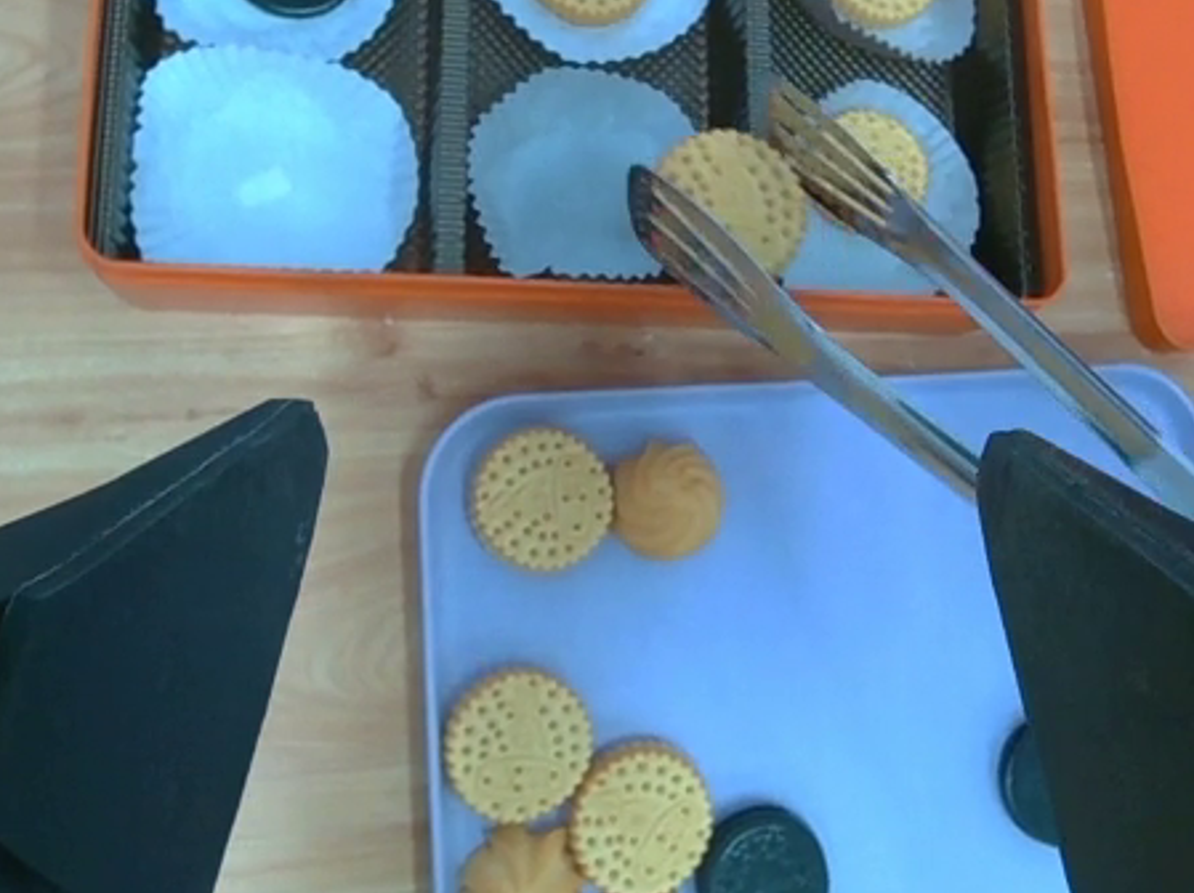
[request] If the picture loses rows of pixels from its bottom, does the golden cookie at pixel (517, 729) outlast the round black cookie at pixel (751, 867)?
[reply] Yes
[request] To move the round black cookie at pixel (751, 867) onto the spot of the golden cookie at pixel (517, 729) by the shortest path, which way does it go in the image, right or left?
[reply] Left
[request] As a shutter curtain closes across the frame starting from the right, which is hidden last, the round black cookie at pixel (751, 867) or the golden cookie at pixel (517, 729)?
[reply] The golden cookie
